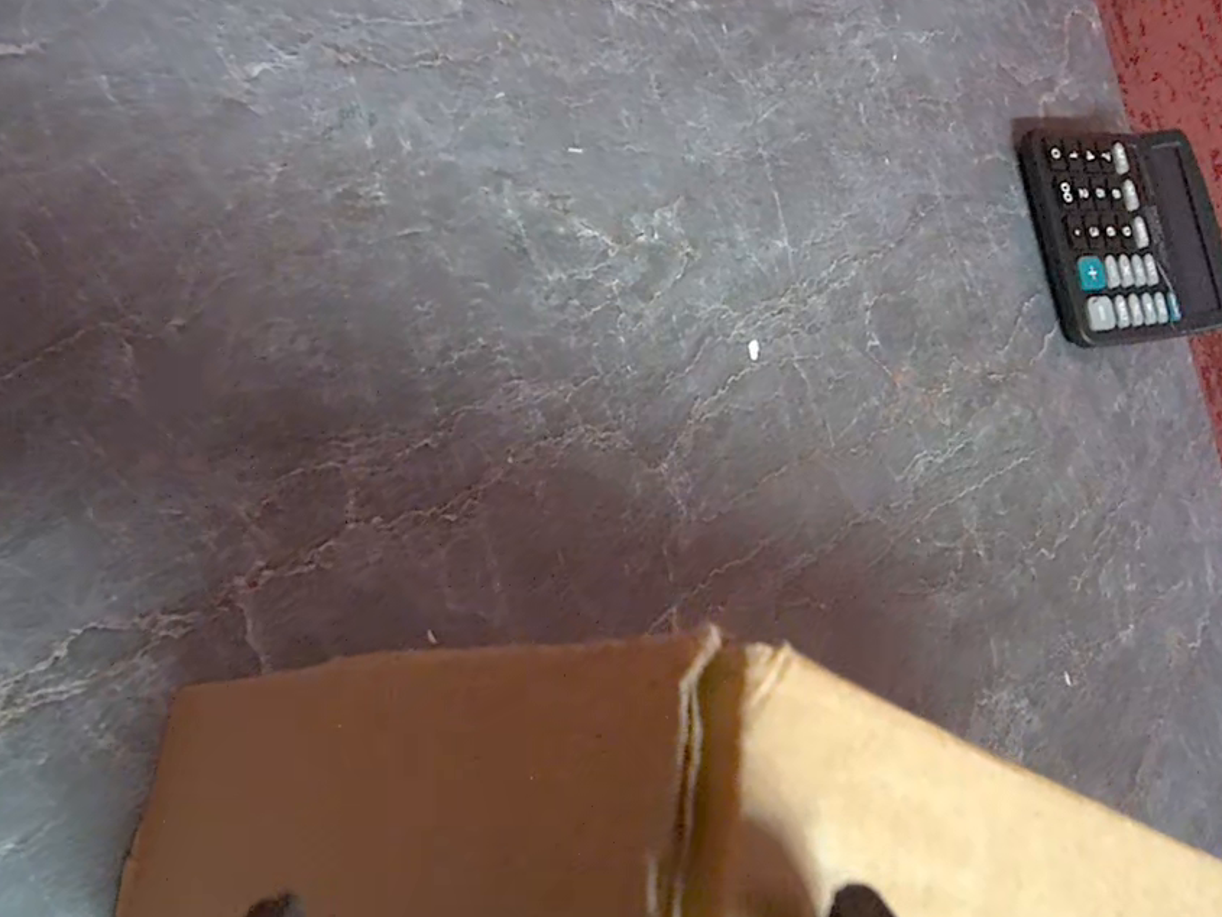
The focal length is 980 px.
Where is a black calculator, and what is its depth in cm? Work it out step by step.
Position in the image: (1127, 226)
Opposite edges: (1102, 130), (1155, 337)
Size in the image = sqrt((1155 - 1102)^2 + (337 - 130)^2) = 214 px
Actual size: about 11.7 cm
Distance from the camera = focal length * actual size / size in the image = 980 * 11.7 / 214 = 53.6 cm
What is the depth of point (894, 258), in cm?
44.5
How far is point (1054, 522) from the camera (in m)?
0.48
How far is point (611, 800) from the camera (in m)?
0.10
